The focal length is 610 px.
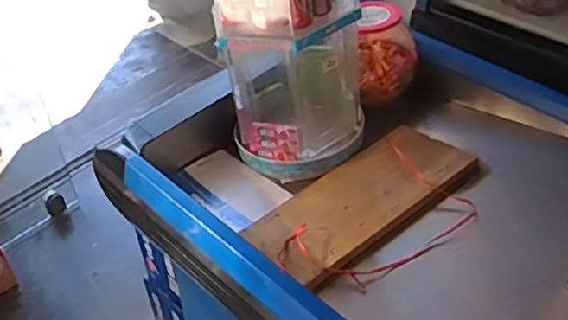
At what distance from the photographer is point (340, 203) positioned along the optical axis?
0.880m

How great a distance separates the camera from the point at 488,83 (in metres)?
1.005

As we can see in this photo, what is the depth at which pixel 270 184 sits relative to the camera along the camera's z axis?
955mm

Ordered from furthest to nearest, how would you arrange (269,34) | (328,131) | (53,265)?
(53,265), (328,131), (269,34)

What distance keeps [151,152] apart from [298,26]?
340mm

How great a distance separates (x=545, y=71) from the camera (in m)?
1.903

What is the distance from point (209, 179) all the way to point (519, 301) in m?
0.480

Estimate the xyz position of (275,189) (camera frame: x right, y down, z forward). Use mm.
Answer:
(-16, 48, 947)

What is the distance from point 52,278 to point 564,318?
1.473 m

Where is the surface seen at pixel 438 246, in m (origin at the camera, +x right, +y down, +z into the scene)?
(0.202, 0.117, 0.829)

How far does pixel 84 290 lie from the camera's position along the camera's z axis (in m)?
1.751

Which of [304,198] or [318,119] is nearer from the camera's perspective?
[304,198]

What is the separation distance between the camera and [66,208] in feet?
6.413

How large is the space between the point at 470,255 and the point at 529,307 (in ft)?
0.312

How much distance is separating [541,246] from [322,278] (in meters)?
0.295

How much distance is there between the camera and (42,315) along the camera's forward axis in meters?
1.686

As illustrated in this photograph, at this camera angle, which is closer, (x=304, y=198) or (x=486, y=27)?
(x=304, y=198)

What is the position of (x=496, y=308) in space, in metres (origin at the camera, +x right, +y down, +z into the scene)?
(0.271, 0.193, 0.805)

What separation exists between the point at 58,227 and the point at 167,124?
120.6cm

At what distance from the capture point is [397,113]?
106.2 cm

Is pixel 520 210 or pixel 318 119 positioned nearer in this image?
pixel 520 210

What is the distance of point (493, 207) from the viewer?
0.860 meters

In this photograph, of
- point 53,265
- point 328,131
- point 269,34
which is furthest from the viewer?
point 53,265
